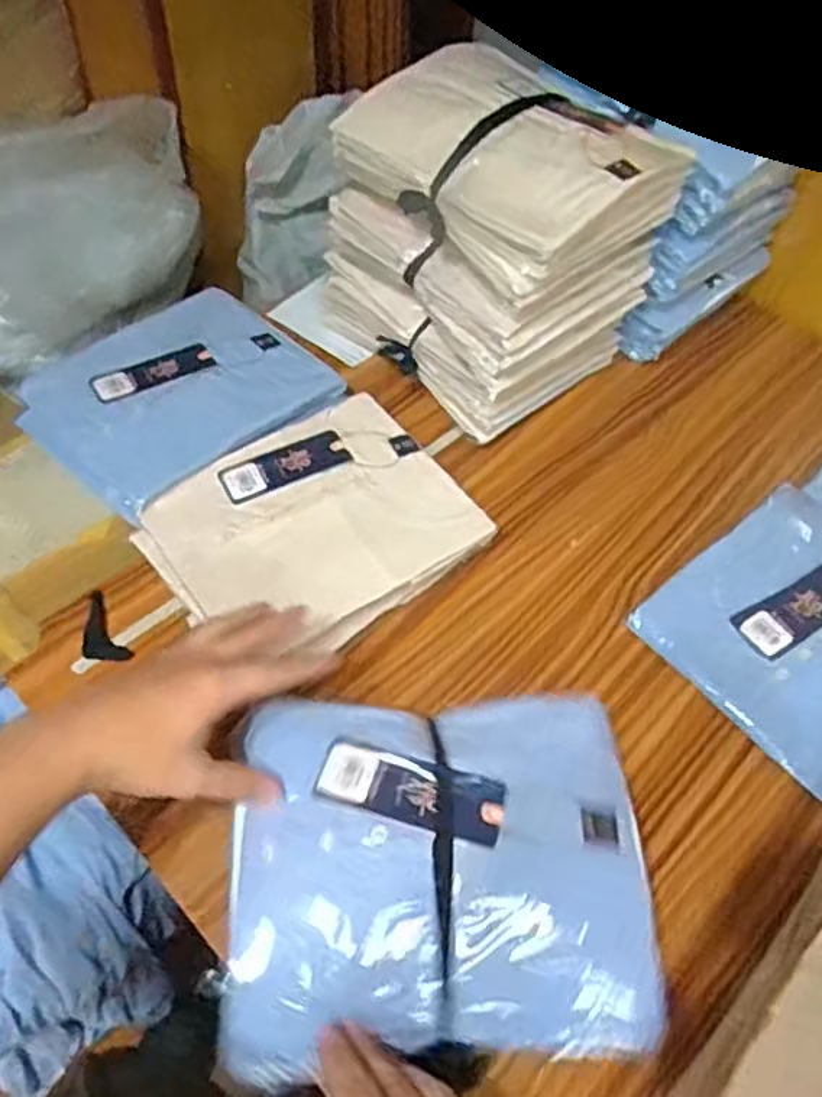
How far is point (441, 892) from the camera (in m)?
0.49
